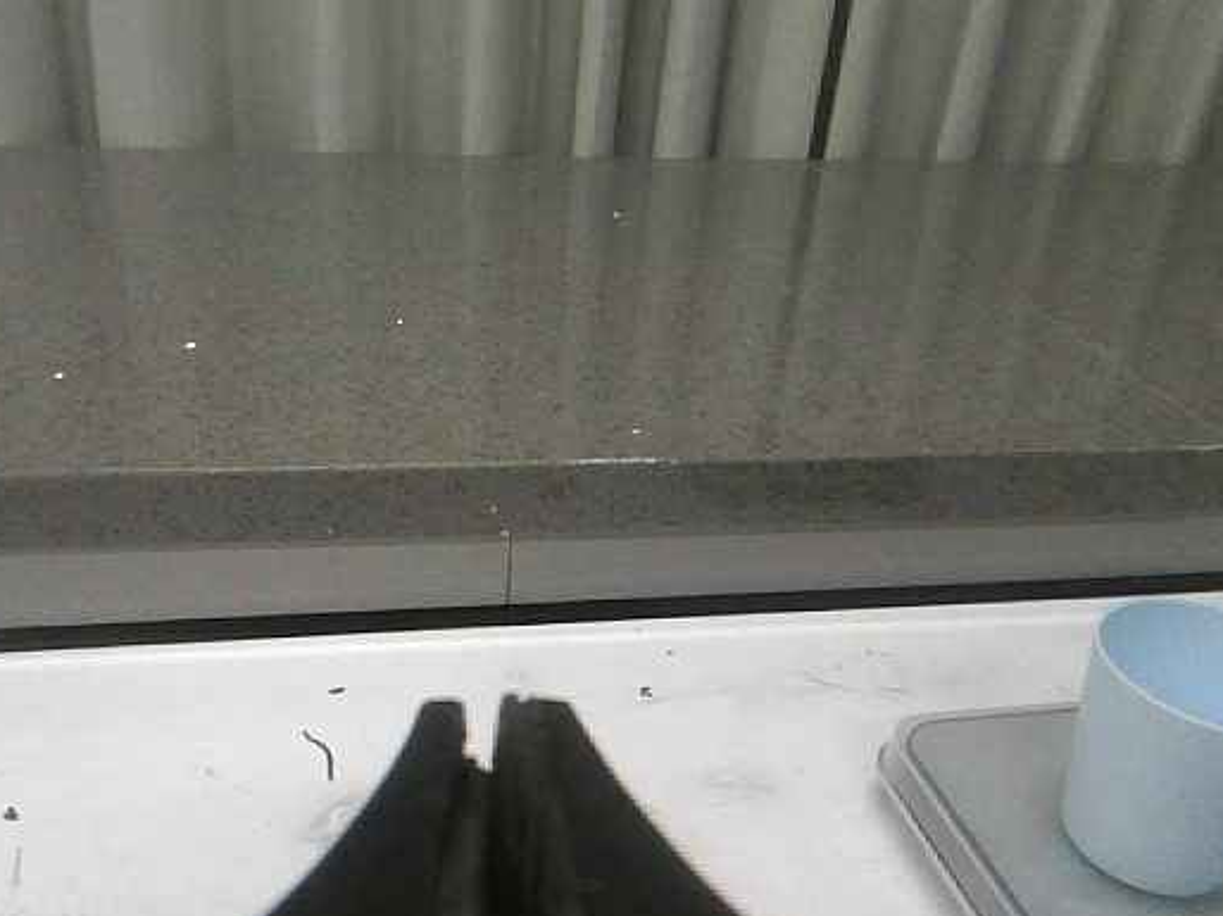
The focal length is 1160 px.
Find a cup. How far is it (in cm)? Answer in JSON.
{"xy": [1162, 783], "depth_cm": 37.8}
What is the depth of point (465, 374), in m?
0.645
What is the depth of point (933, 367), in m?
0.681
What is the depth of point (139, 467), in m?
0.532
